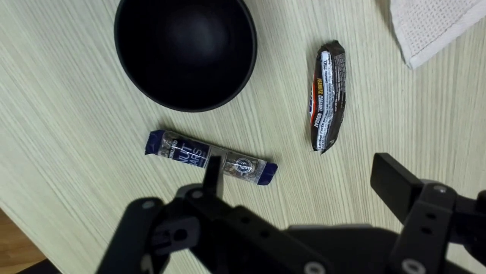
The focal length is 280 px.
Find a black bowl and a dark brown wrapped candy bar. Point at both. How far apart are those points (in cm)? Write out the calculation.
Black bowl: pixel (186, 53), depth ≈ 28.5 cm
Dark brown wrapped candy bar: pixel (330, 99), depth ≈ 29.5 cm
Offset in the image plane ≈ 15.7 cm
Depth offset = 29.5 − 28.5 = 1.0 cm
Straight-line distance = √(offset in the image plane² + depth offset²) = √(15.7² + 1.0²) = 15.7 cm
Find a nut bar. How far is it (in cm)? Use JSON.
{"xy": [245, 167], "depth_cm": 34.4}
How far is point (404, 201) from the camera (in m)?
0.13
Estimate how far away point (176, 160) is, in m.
0.37
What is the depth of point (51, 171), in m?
0.38
